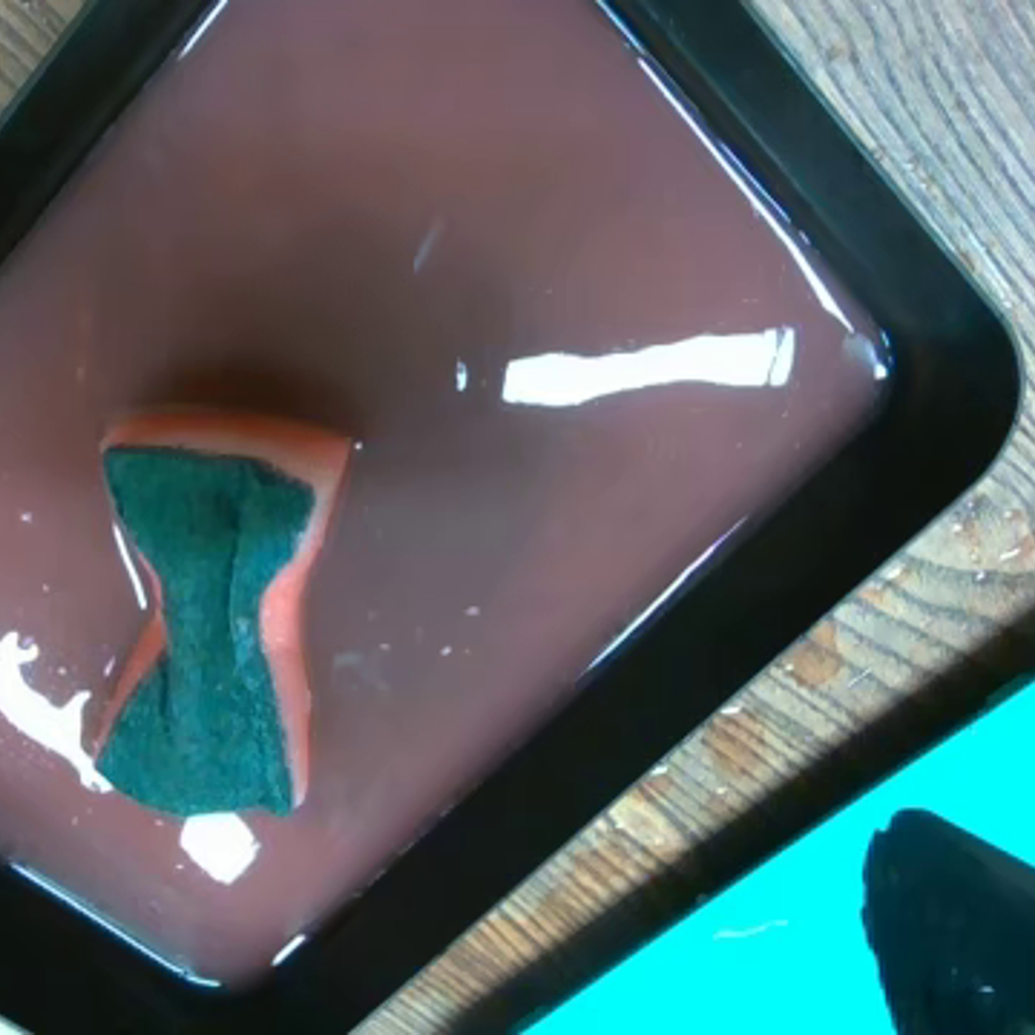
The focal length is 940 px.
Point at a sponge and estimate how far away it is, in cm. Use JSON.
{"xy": [225, 478], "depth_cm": 19.3}
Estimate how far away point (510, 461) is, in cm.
22.5
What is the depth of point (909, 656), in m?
0.255
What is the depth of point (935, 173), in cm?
21.3
